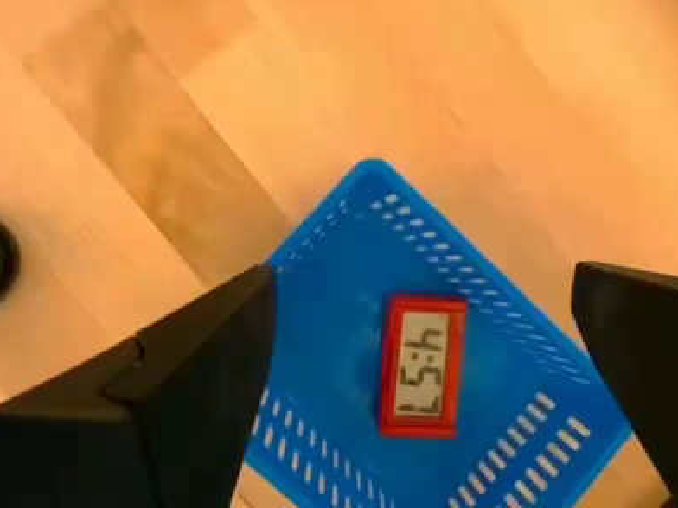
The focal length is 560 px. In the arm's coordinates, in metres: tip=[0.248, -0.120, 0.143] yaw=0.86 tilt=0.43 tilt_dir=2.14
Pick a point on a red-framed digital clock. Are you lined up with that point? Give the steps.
Red-framed digital clock: at (426, 318)
Going straight down, the gripper lands at: (360, 253)
Offset right in the image ≈ 0.029 m
Offset up in the image ≈ -0.029 m
Image right, in the arm's axes = (cos(yaw), sin(yaw)) = (cos(0.86), sin(0.86)) = (0.652, 0.758)
Image up, in the arm's axes = (-sin(yaw), cos(yaw)) = (-0.758, 0.652)
Move = offset right × image right + offset up × image up = 0.029 × (0.652, 0.758) + (-0.029) × (-0.758, 0.652) = (0.041, 0.003) m
Target = tip + move = (0.248, -0.120) + (0.041, 0.003) = (0.289, -0.117) m
Distance to move = √(0.041² + 0.003²) = 0.041 m
Lined up (within 0.02 m)? 0.041 ≥ 0.02, so no
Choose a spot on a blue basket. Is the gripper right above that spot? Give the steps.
Blue basket: at (376, 247)
Going straight down, the gripper lands at: (360, 253)
Offset right in the image ≈ 0.008 m
Offset up in the image ≈ 0.003 m
Image right, in the arm's axes = (cos(yaw), sin(yaw)) = (cos(0.86), sin(0.86)) = (0.652, 0.758)
Image up, in the arm's axes = (-sin(yaw), cos(yaw)) = (-0.758, 0.652)
Move = offset right × image right + offset up × image up = 0.008 × (0.652, 0.758) + 0.003 × (-0.758, 0.652) = (0.003, 0.008) m
Target = tip + move = (0.248, -0.120) + (0.003, 0.008) = (0.251, -0.112) m
Distance to move = √(0.003² + 0.008²) = 0.009 m
Lined up (within 0.02 m)? 0.009 < 0.02, so yes
